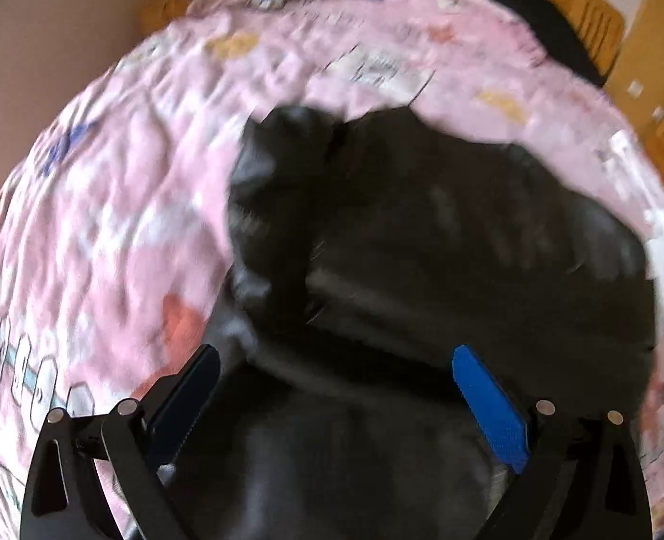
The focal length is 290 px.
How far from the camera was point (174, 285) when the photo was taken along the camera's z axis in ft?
0.784

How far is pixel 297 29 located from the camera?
51.7 centimetres

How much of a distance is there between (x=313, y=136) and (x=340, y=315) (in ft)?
0.511

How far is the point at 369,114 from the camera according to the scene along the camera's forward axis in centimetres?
31.0

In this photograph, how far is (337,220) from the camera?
0.786 ft

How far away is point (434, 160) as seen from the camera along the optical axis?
0.977 feet

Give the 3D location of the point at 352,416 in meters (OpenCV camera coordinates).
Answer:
(0.014, 0.102, 0.187)

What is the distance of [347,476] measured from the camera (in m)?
0.165

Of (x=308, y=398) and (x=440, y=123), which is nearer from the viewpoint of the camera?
(x=308, y=398)

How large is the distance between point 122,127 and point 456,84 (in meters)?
0.591

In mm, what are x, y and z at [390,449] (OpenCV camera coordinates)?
(40, 124, 173)

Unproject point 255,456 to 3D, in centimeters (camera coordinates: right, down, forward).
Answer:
(-5.4, 13.1, 17.1)

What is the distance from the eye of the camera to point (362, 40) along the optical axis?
508mm

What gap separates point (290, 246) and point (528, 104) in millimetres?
617

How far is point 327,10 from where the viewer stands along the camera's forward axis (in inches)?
23.89

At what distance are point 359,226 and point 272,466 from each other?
0.197 m

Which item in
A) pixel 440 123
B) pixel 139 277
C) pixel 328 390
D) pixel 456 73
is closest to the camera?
pixel 328 390

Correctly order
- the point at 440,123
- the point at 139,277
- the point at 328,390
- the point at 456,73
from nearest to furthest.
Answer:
the point at 328,390 → the point at 139,277 → the point at 440,123 → the point at 456,73

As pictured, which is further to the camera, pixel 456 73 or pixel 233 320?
pixel 456 73

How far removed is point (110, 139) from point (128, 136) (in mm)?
37

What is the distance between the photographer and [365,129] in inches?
11.65

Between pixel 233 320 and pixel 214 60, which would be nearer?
pixel 233 320

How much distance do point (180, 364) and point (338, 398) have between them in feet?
0.431
